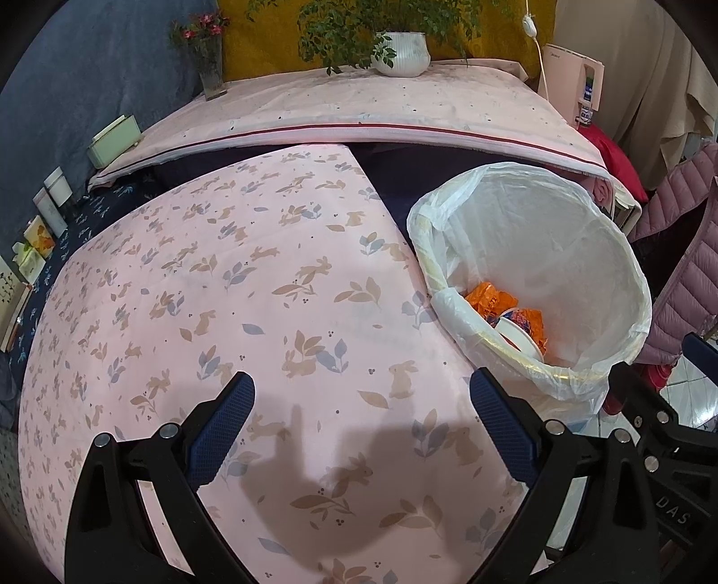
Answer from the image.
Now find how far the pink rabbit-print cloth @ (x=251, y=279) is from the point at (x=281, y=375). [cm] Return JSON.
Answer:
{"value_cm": 9.5}
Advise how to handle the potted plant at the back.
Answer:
Hold it by the white pot, keeping it upright.
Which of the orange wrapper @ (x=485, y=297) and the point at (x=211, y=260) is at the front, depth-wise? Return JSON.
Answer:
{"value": "point at (x=211, y=260)"}
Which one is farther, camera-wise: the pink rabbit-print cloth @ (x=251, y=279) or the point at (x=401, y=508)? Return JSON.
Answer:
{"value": "pink rabbit-print cloth @ (x=251, y=279)"}
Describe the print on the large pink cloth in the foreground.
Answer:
It is printed with rabbits and leafy sprigs in tan and grey-blue.
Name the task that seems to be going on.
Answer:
Clearing rubbish into a lined bin
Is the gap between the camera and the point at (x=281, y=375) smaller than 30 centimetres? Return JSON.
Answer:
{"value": true}
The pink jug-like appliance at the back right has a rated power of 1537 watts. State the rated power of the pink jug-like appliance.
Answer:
The pink jug-like appliance has a rated power of 1537 watts.
